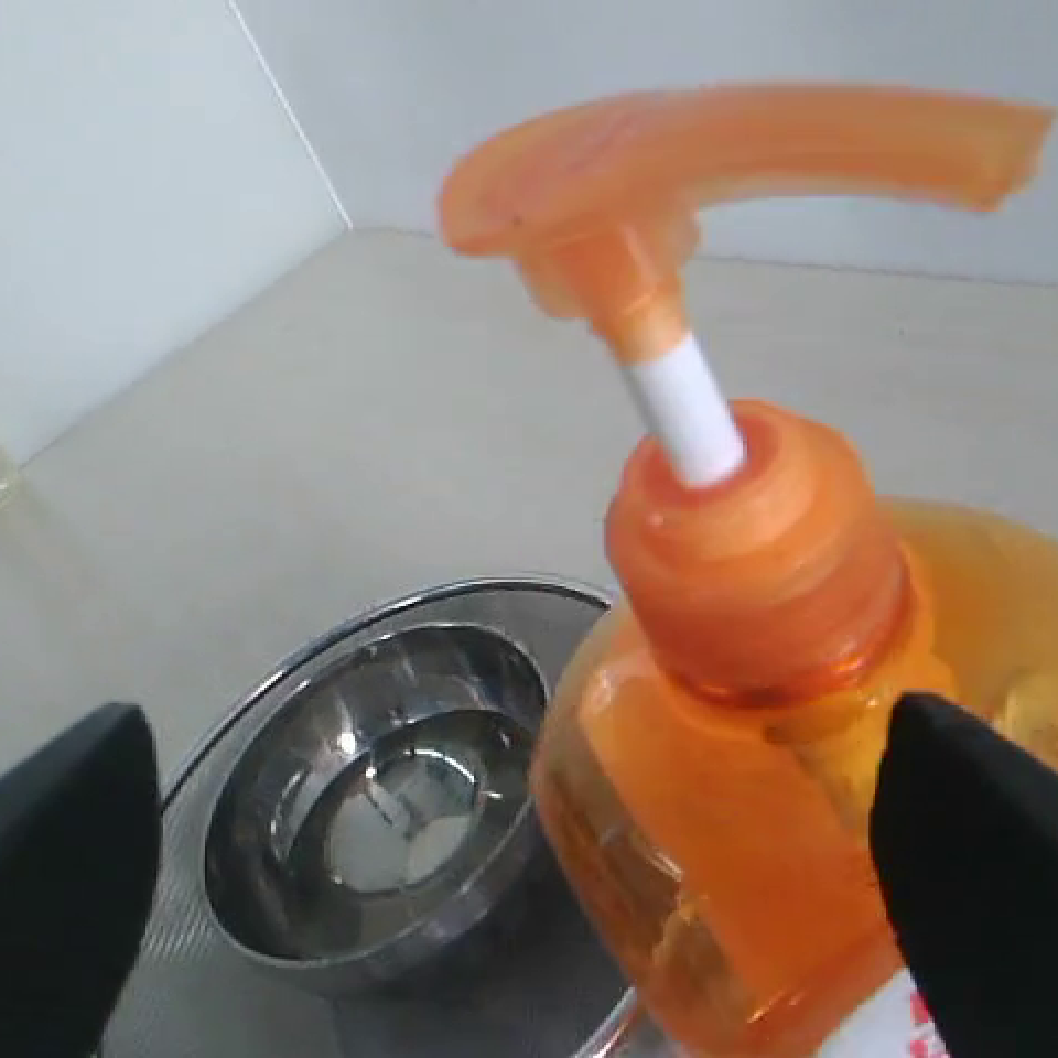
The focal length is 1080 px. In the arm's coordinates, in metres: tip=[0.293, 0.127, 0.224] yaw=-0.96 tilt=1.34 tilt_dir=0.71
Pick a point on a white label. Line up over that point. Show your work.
White label: at (891, 1026)
Going straight down, the gripper lands at: (663, 1019)
Gap right in the image ≈ 0.028 m
Gap up in the image ≈ -0.004 m
Image right, in the arm's axes = (cos(yaw), sin(yaw)) = (cos(-0.96), sin(-0.96)) = (0.574, -0.819)
Image up, in the arm's axes = (-sin(yaw), cos(yaw)) = (0.819, 0.574)
Move = gap right × image right + gap up × image up = 0.028 × (0.574, -0.819) + (-0.004) × (0.819, 0.574) = (0.013, -0.025) m
Goal = tip + move = (0.293, 0.127) + (0.013, -0.025) = (0.306, 0.102) m
Length of the move = √(0.013² + (-0.025)²) = 0.028 m
Lined up already (within 0.02 m)? 0.028 ≥ 0.02, so no
